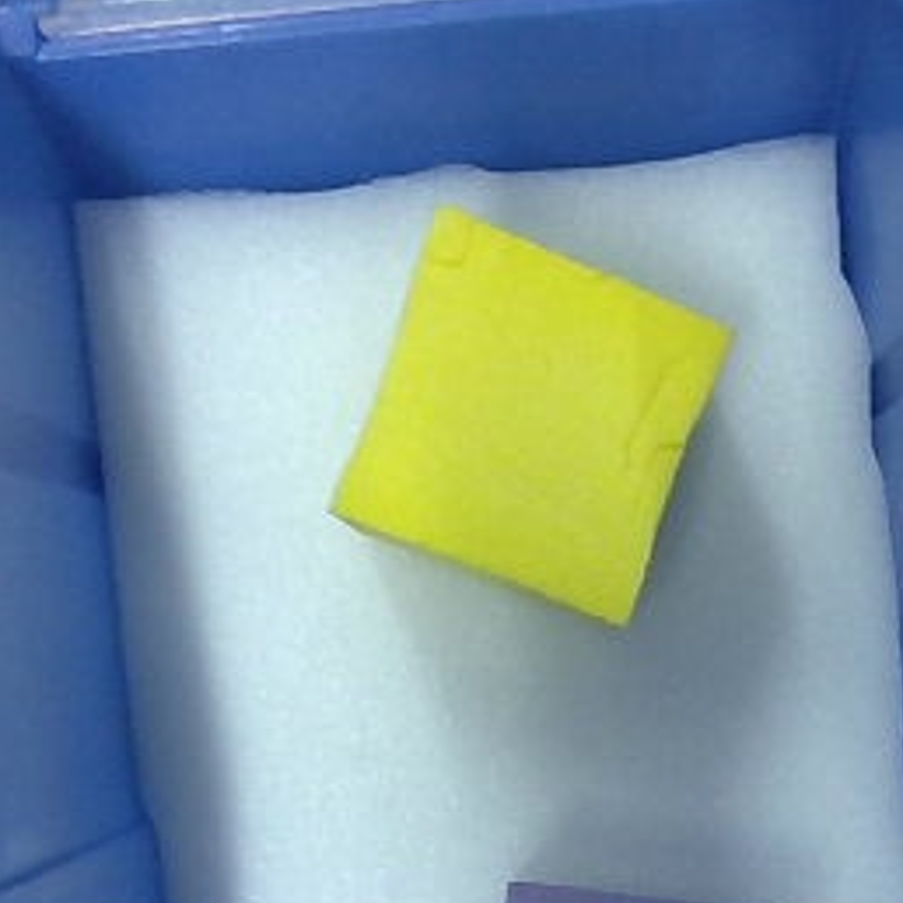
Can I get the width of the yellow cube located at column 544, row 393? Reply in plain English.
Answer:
I'd say 56 millimeters.
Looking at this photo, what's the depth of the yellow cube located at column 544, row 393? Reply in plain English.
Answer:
298 millimeters or so.
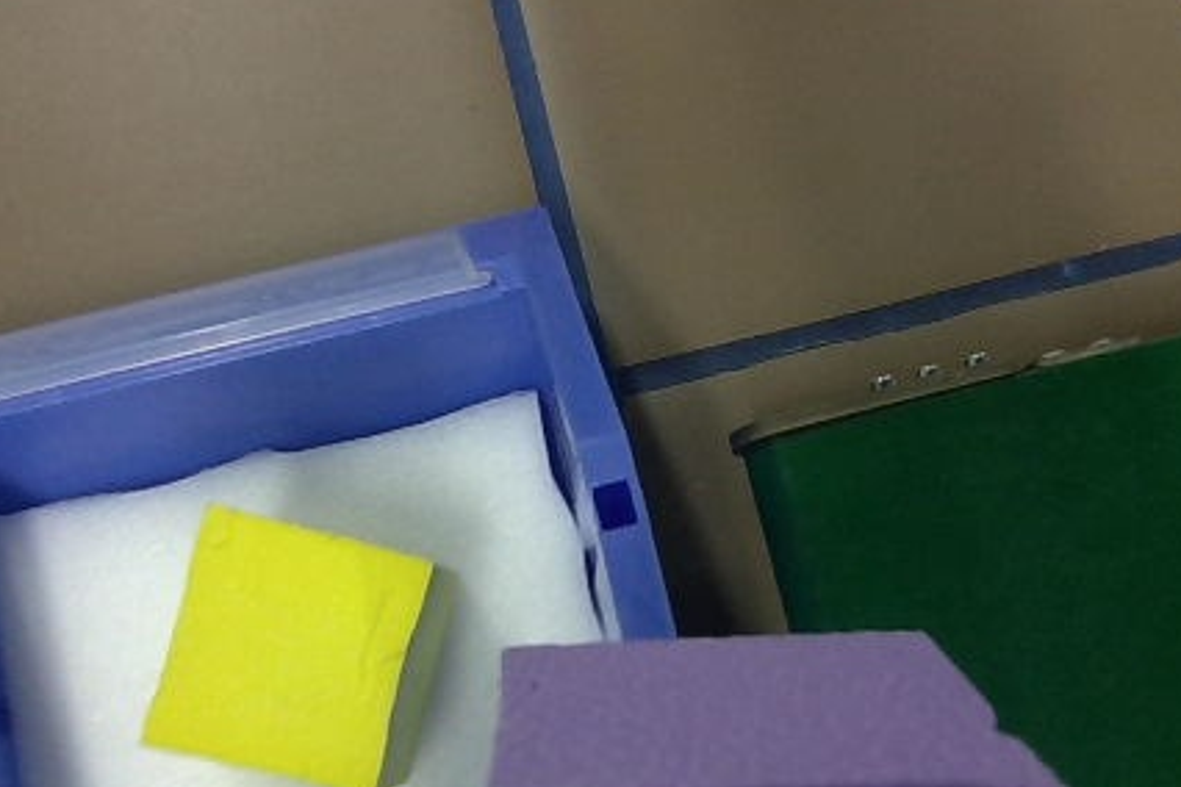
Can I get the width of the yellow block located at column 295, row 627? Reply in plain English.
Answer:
I'd say 58 millimeters.
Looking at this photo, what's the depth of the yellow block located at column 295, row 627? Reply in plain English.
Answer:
319 millimeters or so.
